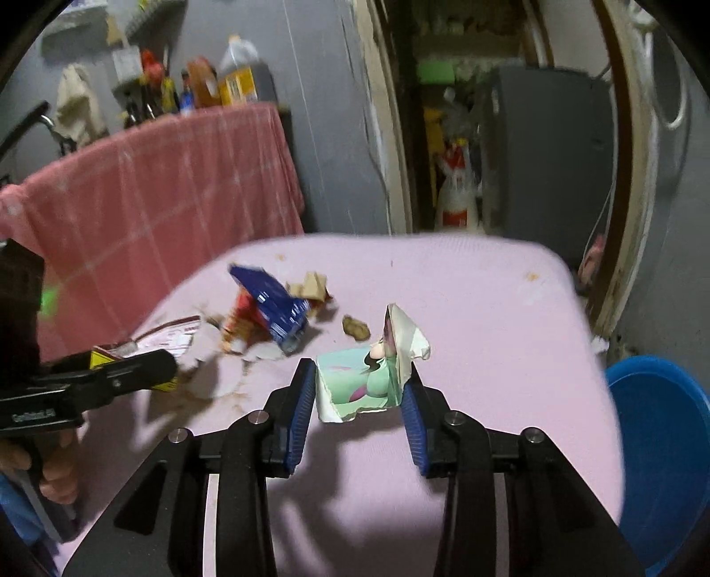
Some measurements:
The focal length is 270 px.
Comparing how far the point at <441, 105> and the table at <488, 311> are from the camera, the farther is the point at <441, 105>.
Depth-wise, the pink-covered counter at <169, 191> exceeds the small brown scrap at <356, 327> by 11.5 centimeters.
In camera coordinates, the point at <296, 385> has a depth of 9.8 centimeters.
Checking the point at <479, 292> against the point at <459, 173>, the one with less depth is the point at <479, 292>.
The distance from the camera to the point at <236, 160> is 42.7 centimeters.
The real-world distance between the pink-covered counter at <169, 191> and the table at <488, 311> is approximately 42.4 centimeters.
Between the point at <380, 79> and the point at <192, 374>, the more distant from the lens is the point at <380, 79>.
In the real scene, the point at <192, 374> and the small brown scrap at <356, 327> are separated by 13.2 centimeters, point to point.
